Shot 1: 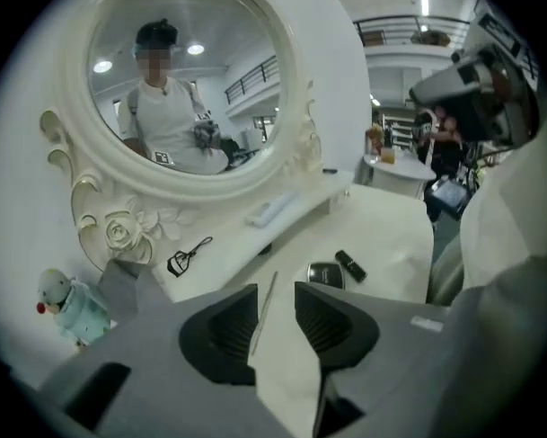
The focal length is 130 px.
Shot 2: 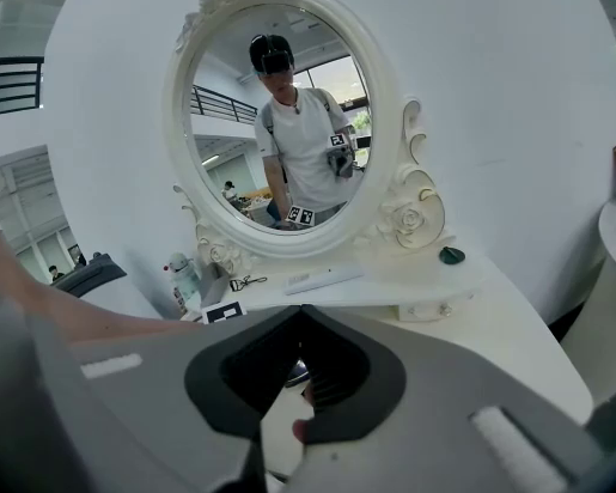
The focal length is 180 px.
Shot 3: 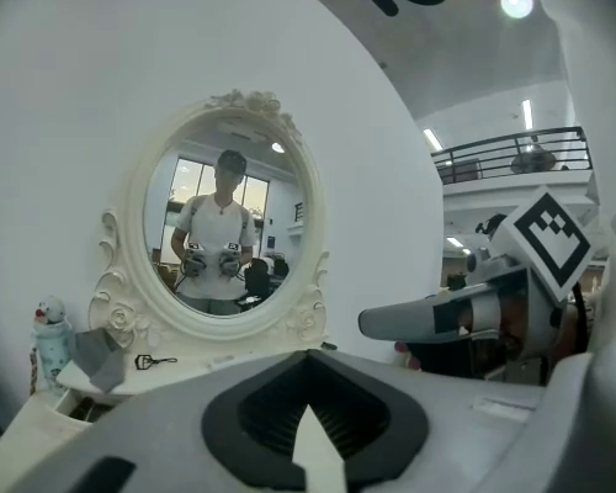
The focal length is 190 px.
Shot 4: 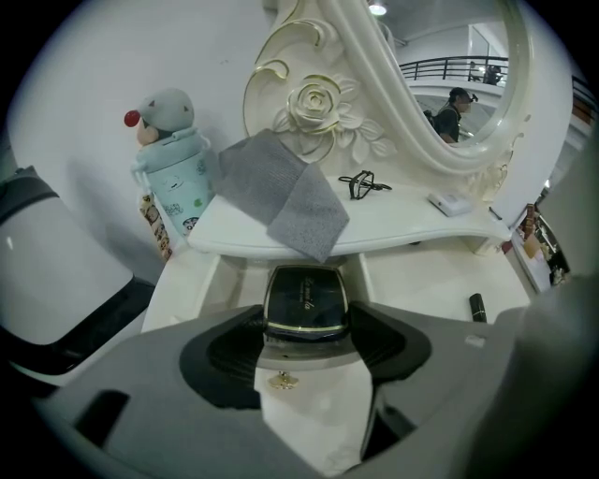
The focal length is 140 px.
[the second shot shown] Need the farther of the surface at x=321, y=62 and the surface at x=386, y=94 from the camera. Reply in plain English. Measured from the camera, the farther of the surface at x=321, y=62 and the surface at x=386, y=94 is the surface at x=321, y=62.
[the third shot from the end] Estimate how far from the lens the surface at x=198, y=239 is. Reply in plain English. The surface at x=198, y=239 lies at roughly 49.8 centimeters from the camera.
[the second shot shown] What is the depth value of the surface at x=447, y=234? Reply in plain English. The camera is separated from the surface at x=447, y=234 by 34.9 centimeters.
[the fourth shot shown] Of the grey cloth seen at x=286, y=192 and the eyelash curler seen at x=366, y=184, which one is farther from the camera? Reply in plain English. Checking the eyelash curler seen at x=366, y=184 against the grey cloth seen at x=286, y=192, the farther from the camera turns out to be the eyelash curler.
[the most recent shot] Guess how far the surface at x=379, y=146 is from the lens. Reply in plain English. The camera sees the surface at x=379, y=146 at a depth of 17.0 centimeters.
